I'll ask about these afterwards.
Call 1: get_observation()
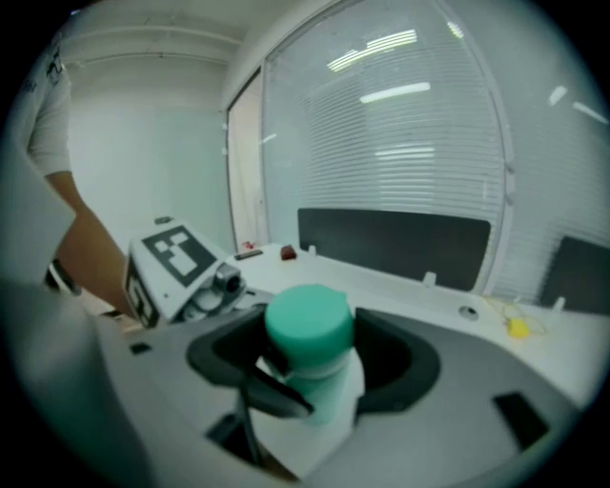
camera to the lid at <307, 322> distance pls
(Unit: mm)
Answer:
73mm
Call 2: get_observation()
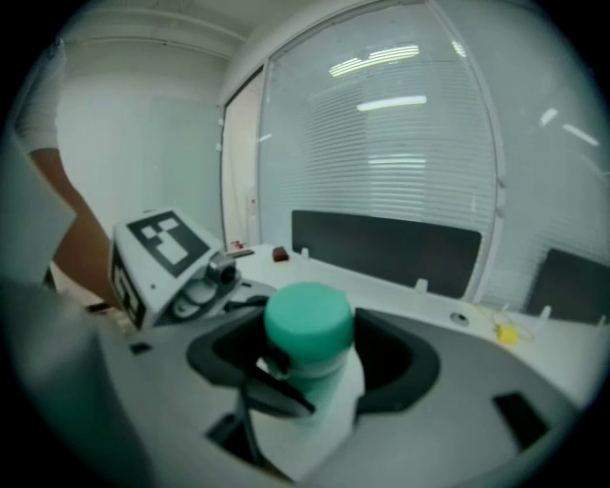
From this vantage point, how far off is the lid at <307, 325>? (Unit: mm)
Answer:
69mm
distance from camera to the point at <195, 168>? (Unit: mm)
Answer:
1285mm
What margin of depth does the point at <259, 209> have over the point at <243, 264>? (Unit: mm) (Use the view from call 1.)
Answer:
1453mm
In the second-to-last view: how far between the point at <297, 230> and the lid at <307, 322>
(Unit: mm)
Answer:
784mm
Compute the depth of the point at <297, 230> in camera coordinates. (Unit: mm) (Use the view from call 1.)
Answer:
847mm
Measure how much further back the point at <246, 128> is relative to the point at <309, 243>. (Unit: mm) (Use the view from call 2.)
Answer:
1061mm
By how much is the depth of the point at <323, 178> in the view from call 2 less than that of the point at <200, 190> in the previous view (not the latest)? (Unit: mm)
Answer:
772mm
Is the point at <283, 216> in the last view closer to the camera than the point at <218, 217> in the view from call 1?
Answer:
yes
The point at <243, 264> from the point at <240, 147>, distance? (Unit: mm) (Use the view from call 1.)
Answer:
2005mm
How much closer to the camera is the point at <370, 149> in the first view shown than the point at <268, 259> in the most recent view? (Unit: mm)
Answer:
263mm
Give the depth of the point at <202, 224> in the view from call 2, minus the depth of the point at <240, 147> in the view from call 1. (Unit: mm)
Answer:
-340mm
